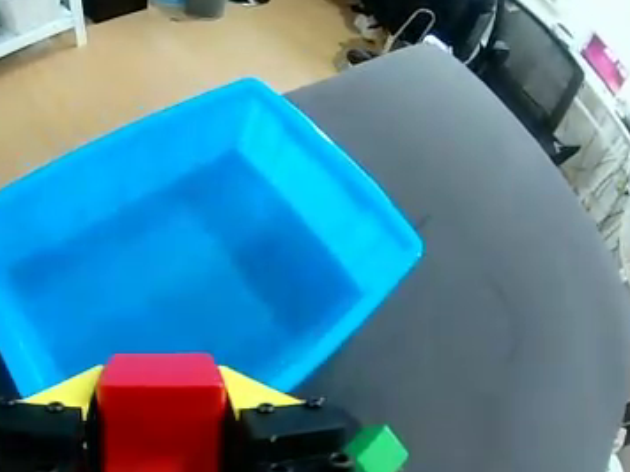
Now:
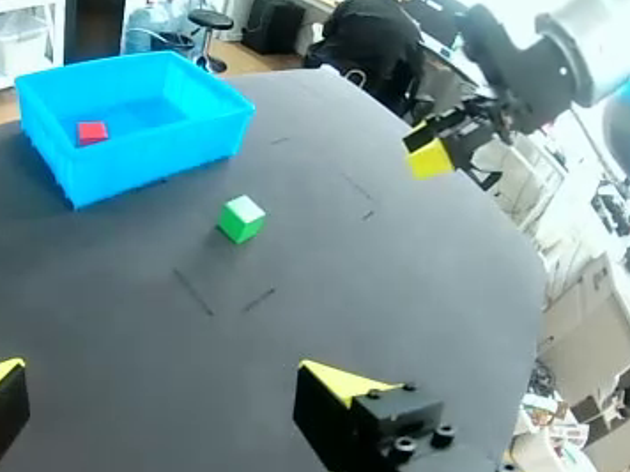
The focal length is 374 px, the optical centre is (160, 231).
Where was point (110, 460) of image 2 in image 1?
out of view
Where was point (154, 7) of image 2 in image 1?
out of view
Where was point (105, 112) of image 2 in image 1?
[142, 210]
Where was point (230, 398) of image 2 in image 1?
out of view
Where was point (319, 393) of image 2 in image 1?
on the gripper
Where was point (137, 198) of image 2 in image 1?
hidden
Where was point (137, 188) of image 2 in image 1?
hidden
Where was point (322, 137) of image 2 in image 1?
[461, 195]
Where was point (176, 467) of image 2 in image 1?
out of view
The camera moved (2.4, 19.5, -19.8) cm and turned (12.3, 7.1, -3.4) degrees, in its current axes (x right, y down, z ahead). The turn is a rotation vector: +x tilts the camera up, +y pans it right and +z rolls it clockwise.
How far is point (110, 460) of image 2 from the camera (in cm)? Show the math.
In image 1: out of view, so can't triangulate
Depth ≈ 21.0 cm
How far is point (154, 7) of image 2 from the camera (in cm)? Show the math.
In image 1: out of view, so can't triangulate
Depth ≈ 195.8 cm
